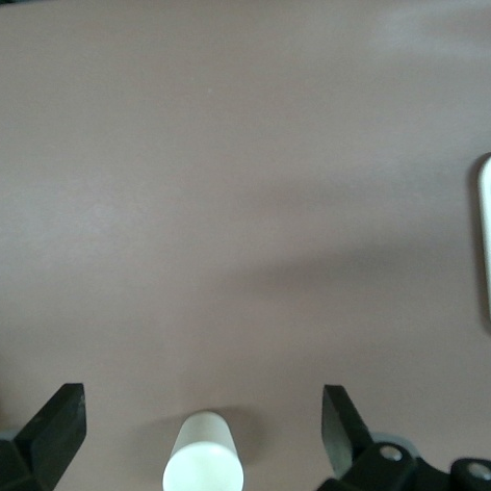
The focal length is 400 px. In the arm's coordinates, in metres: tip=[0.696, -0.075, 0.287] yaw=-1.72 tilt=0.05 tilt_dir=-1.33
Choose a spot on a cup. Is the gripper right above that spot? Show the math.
Cup: at (203, 468)
Where the gripper would land: (207, 292)
Gap right in the picture ≈ -0.006 m
Gap up in the picture ≈ -0.160 m
Picture right, in the arm's axes = (cos(yaw), sin(yaw)) = (cos(-1.72), sin(-1.72)) = (-0.149, -0.989)
Picture up, in the arm's axes = (-sin(yaw), cos(yaw)) = (0.989, -0.149)
Move = gap right · picture right + gap up · picture up = -0.006 · (-0.149, -0.989) + (-0.160) · (0.989, -0.149) = (-0.157, 0.030) m
Goal = tip + move = (0.696, -0.075) + (-0.157, 0.030) = (0.539, -0.045) m
Length of the move = √((-0.157)² + 0.030²) = 0.160 m
Lined up (within 0.02 m)? 0.160 ≥ 0.02, so no
